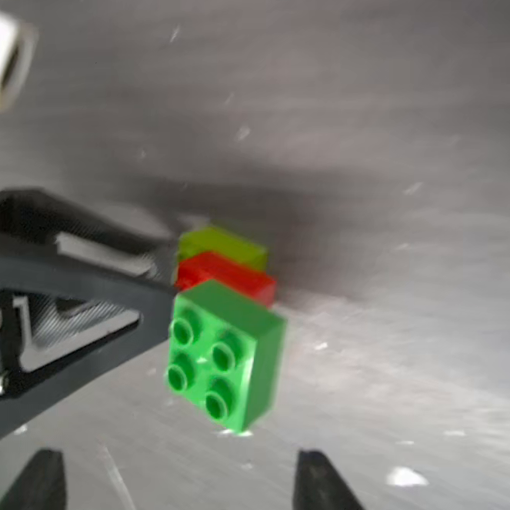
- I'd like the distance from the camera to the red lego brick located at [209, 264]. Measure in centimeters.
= 19.4
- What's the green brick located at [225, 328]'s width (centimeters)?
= 3.6
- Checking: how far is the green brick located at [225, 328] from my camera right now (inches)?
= 6.2
